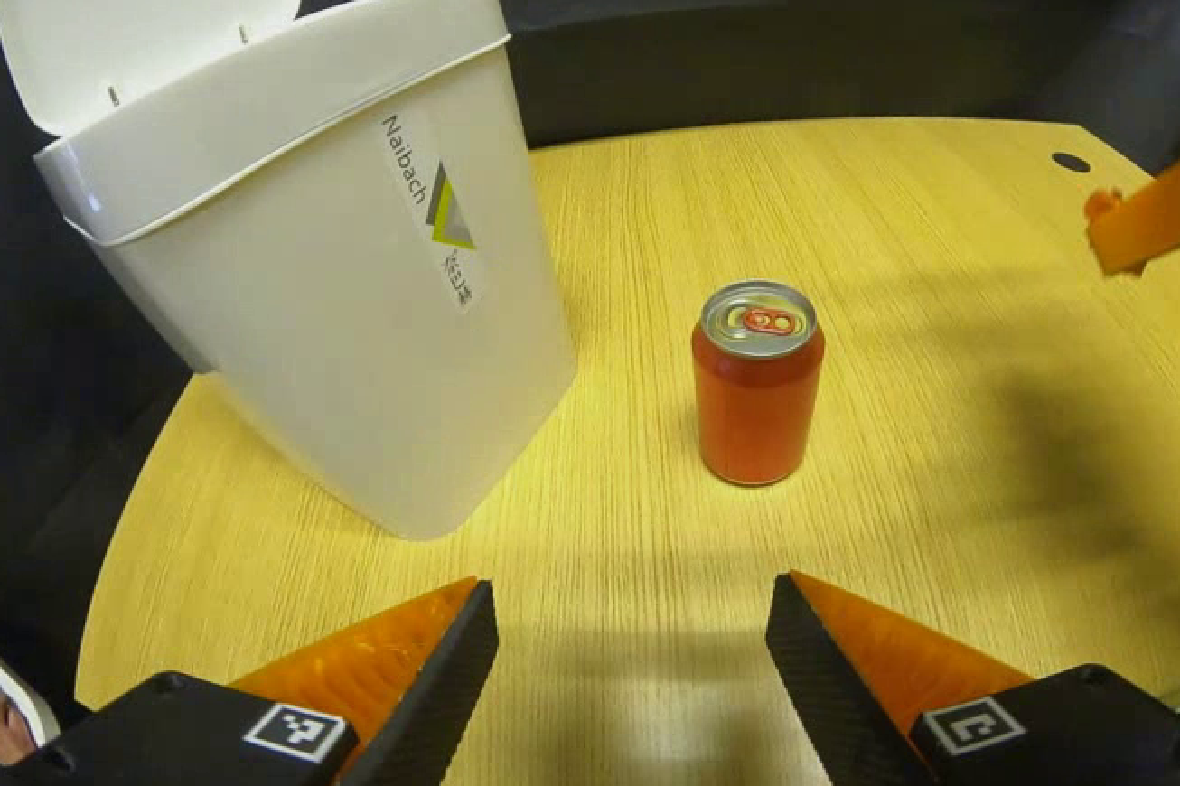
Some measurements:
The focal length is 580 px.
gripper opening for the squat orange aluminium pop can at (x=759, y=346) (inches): 2
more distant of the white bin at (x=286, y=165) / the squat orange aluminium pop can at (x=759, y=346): squat orange aluminium pop can
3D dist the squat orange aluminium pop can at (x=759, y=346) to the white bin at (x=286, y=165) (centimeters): 19
